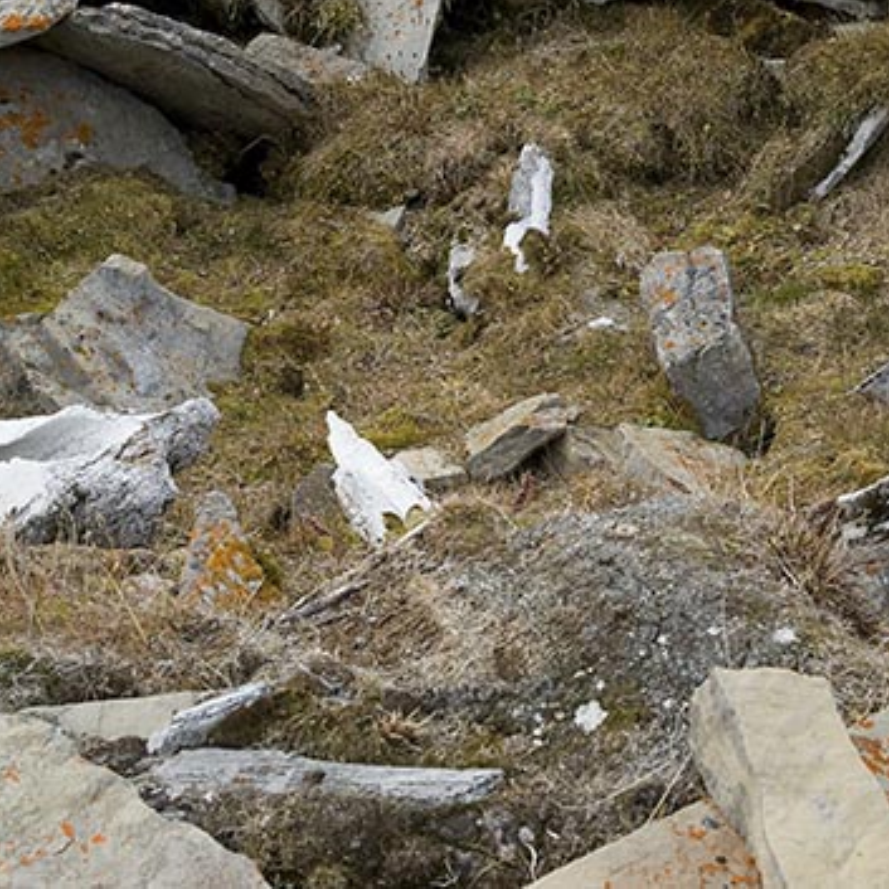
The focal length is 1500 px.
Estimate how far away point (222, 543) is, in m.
4.078
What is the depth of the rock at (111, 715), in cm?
302.7
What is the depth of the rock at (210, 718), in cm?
296.5
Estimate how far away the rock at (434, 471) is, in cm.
527.3
